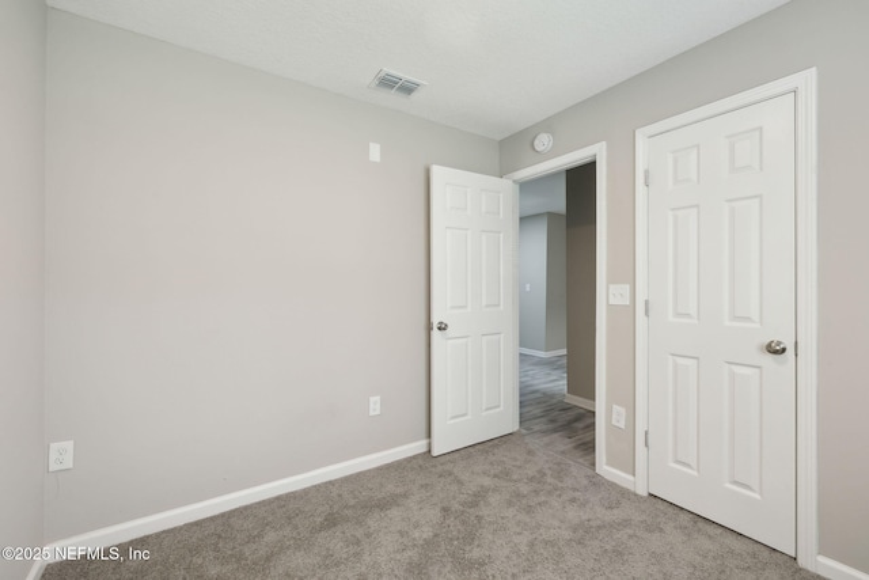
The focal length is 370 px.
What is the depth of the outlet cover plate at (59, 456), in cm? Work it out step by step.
Edges: (61, 441), (61, 471)
True size ≈ 13.1 cm
Apparent size = 471 − 441 = 30 px
Depth = focal length × true size / apparent size = 370 × 13.1 / 30 = 161.6 cm
